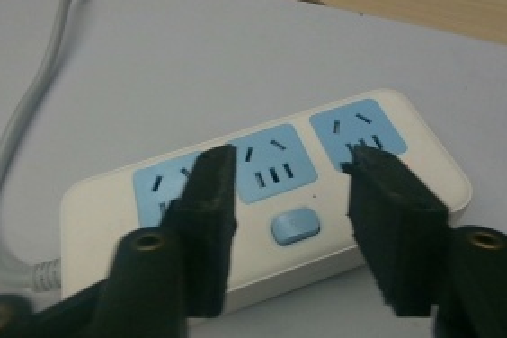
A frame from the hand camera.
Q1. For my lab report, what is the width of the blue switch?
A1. 0.012 metres.

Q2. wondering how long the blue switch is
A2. 0.017 metres.

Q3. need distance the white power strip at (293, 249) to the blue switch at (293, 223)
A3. 0.010 metres.

